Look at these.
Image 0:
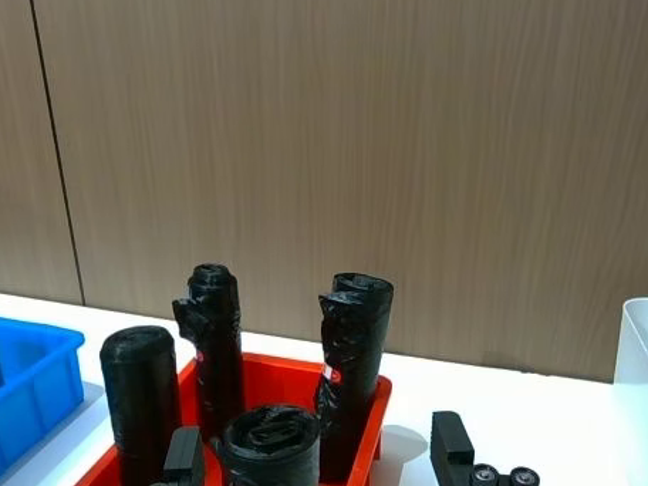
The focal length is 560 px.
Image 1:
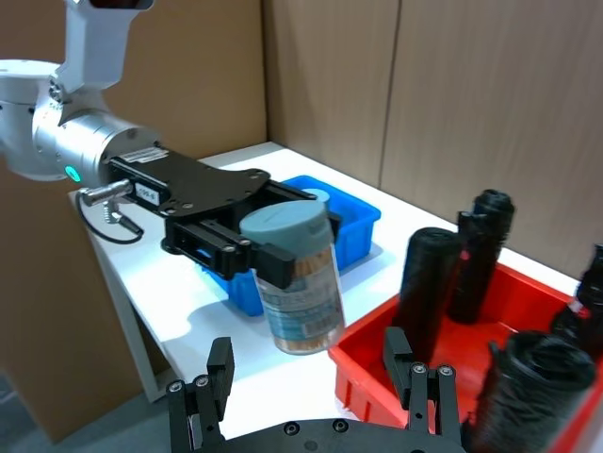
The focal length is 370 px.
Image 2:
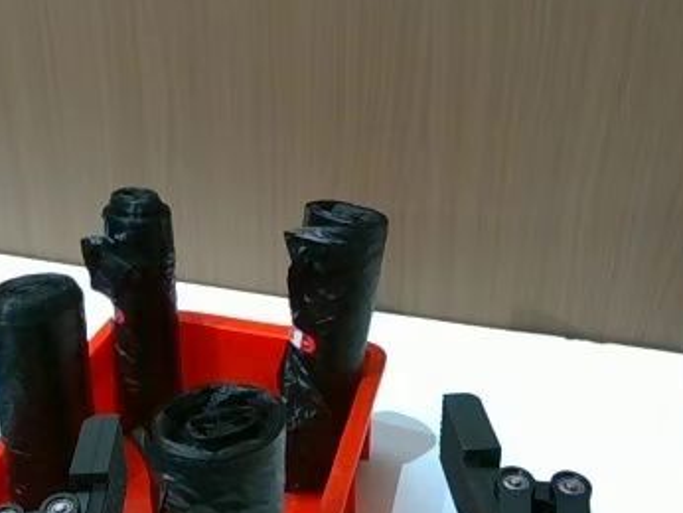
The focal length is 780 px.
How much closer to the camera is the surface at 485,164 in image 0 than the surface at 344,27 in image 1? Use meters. 0.137 metres
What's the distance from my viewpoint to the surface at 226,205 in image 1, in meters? 0.211 metres
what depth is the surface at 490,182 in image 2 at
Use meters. 0.591 metres
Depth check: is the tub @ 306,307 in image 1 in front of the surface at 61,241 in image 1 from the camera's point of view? Yes
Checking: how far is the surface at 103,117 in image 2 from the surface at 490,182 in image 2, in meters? 0.320 metres
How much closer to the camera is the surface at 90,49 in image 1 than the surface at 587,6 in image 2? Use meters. 0.295 metres
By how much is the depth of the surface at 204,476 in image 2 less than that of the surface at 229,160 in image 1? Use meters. 0.624 metres
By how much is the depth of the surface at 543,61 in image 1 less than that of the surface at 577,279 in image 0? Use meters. 0.095 metres
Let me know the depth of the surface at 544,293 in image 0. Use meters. 0.575 metres
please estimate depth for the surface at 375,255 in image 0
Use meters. 0.611 metres
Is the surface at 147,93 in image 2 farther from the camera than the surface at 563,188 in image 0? Yes
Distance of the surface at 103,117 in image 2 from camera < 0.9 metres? Yes
